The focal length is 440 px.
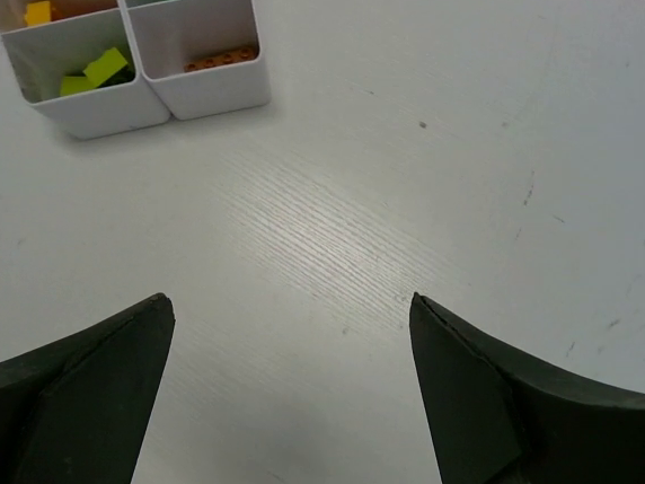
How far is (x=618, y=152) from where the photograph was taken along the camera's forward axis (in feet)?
1.315

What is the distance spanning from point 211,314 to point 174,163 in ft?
0.464

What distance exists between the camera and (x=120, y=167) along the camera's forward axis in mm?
398

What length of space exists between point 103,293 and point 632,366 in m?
0.451

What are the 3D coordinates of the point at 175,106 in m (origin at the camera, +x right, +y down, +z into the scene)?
(-0.127, -0.117, 0.379)

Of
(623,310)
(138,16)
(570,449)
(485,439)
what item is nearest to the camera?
(570,449)

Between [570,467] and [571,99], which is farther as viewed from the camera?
[571,99]

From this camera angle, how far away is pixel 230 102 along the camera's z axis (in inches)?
15.35

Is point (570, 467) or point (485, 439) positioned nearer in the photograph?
point (570, 467)

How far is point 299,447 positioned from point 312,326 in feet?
0.322

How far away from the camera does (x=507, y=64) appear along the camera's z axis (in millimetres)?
416

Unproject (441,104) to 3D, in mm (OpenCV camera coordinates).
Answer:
(108, -125, 409)

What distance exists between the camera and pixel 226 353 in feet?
1.205

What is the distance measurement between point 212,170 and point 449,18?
26.5cm

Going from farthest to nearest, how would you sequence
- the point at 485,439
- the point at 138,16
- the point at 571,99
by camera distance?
the point at 571,99, the point at 138,16, the point at 485,439

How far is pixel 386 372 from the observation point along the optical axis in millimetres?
365

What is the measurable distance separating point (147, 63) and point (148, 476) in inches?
13.02

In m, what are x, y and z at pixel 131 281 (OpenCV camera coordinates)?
(-0.167, 0.034, 0.378)

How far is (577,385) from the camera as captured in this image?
7.9 cm

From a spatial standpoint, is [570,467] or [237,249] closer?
[570,467]

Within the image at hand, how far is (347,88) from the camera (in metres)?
0.412

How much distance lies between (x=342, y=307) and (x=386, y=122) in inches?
6.76

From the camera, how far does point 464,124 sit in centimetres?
40.6
